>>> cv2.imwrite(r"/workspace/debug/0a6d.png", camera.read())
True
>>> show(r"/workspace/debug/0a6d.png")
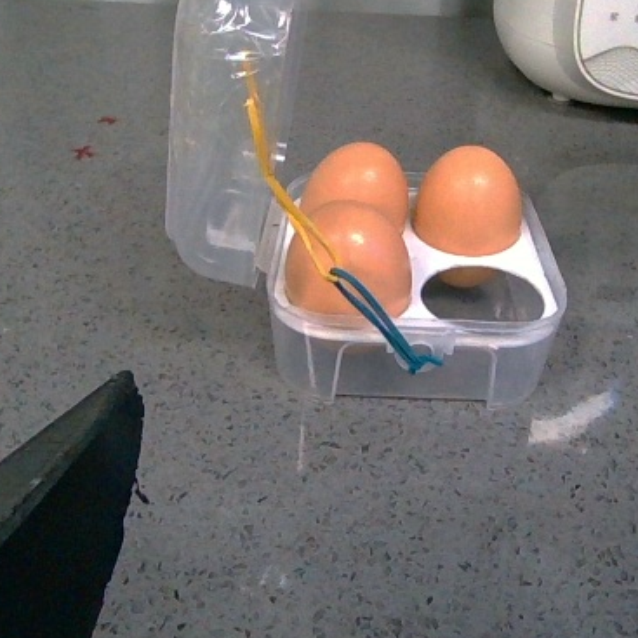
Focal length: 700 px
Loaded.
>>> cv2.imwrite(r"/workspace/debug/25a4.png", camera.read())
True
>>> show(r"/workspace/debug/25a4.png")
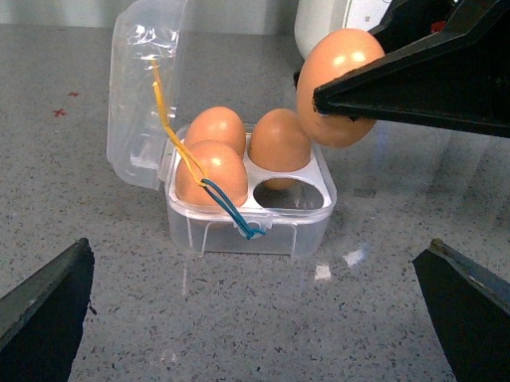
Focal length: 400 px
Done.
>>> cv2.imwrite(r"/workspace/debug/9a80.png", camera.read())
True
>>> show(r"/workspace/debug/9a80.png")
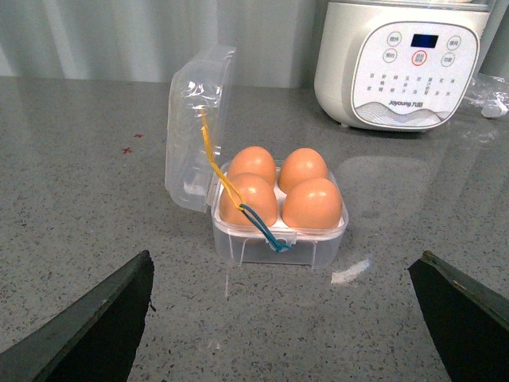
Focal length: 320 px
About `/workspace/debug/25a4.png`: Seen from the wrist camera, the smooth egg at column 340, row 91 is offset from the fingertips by 3.9 cm to the right.
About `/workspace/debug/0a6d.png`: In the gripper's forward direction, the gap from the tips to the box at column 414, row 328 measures 9.6 cm.
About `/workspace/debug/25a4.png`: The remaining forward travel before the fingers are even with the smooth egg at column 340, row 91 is 7.5 cm.
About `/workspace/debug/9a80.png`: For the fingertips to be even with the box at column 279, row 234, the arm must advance 9.4 cm.
